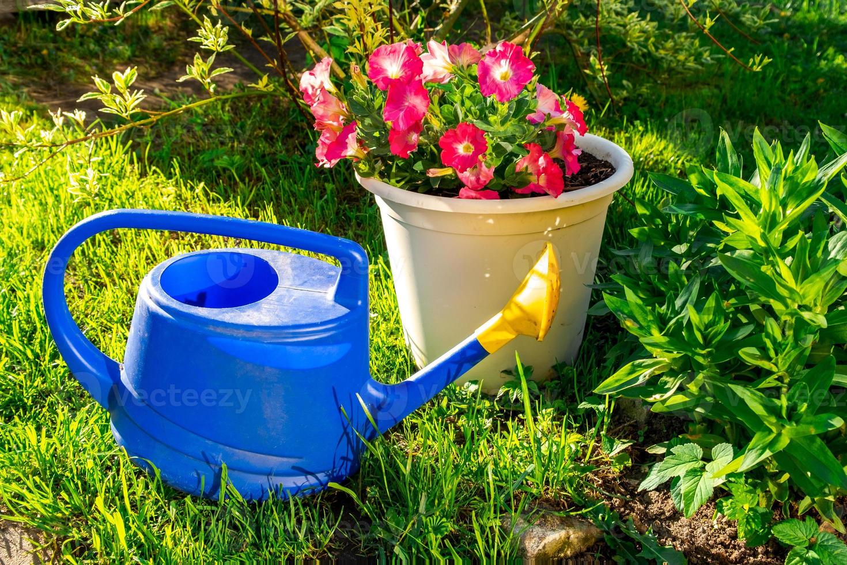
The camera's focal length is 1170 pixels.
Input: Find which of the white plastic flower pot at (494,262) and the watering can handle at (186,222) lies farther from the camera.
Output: The white plastic flower pot is deeper.
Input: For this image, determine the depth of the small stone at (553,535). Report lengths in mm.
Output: Roughly 1213 mm from the viewpoint.
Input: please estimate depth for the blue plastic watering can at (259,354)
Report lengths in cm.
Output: 115.1 cm.
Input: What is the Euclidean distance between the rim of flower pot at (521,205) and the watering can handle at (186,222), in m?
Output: Roughly 0.378 m.
